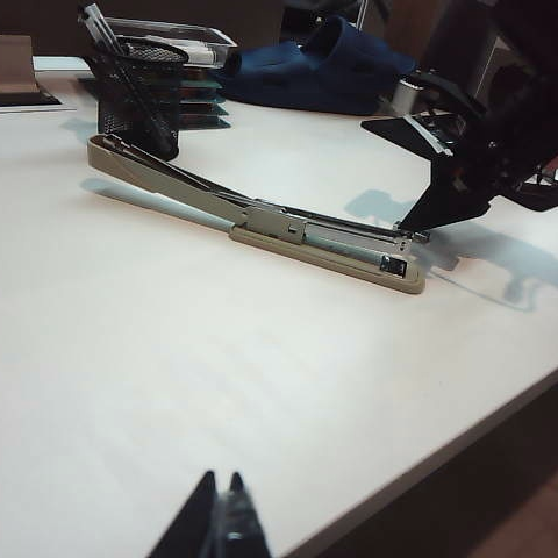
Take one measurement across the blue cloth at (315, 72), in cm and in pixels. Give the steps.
Actual span ≈ 12.9 cm
Endpoints: (312, 111), (320, 25)
Span in the image = √((320 - 312)² + (111 - 25)²) = 86 px
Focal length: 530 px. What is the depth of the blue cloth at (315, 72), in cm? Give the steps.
Distance from the camera = focal length × actual span / span in the image = 530 × 12.9 / 86 = 79.5 cm
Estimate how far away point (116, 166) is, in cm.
44.0
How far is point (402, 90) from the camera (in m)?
0.448
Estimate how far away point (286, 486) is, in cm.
25.3
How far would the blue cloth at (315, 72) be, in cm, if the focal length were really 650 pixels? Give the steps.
Distance from the camera = focal length × actual span / span in the image = 650 × 12.9 / 86 = 97.5 cm
